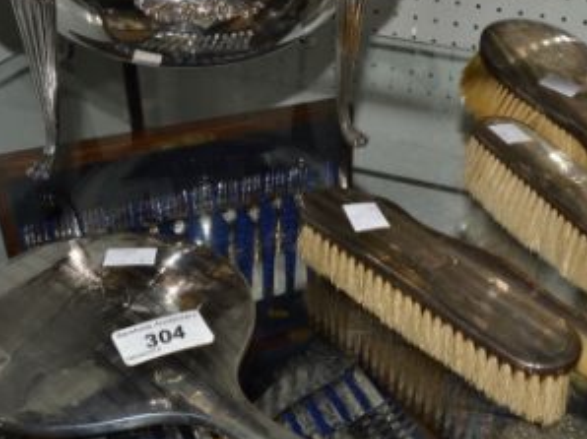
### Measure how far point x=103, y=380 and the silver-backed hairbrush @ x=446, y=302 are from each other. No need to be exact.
16 cm

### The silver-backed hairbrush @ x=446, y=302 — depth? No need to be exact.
59 cm

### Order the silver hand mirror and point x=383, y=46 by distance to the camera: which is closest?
The silver hand mirror

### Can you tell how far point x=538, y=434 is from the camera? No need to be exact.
58 cm

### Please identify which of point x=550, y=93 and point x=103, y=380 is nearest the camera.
Point x=103, y=380

